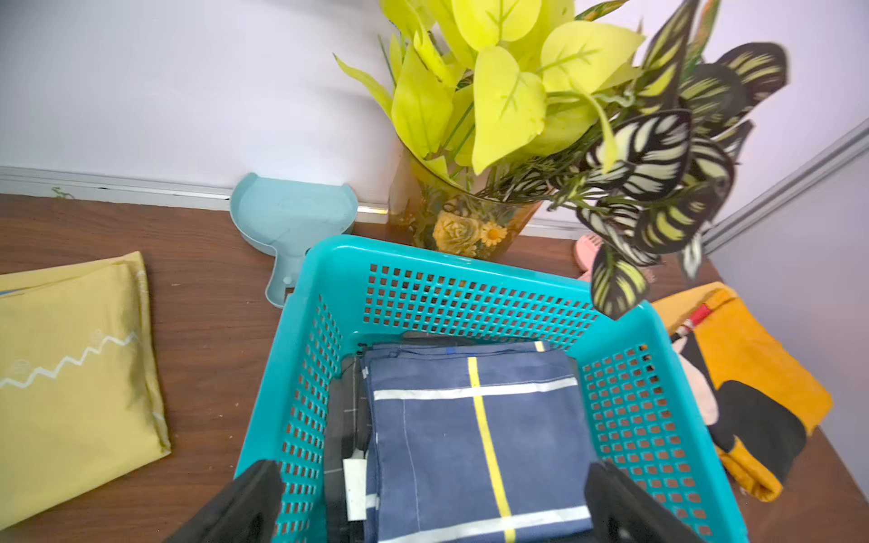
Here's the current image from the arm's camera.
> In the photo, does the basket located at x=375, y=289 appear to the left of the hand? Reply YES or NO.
YES
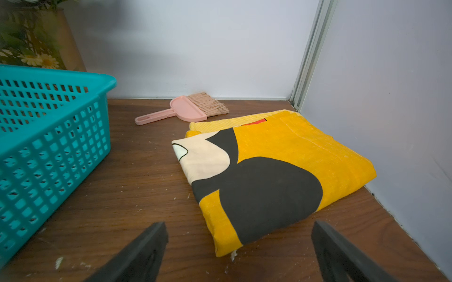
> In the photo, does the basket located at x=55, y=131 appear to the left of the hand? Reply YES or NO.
YES
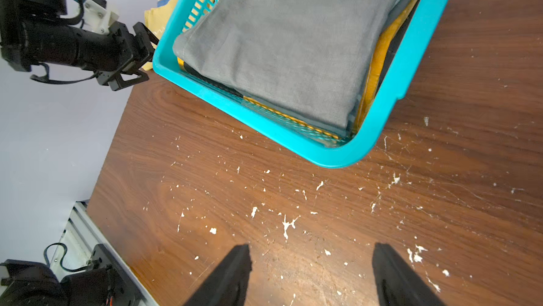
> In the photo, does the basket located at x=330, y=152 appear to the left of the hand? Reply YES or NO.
NO
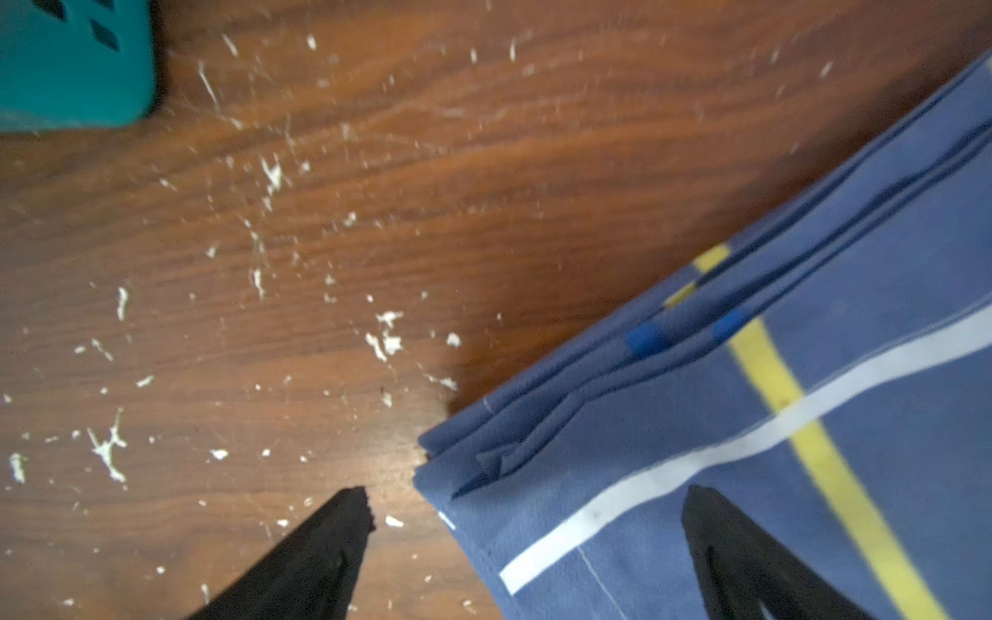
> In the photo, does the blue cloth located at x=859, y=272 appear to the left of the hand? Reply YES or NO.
NO
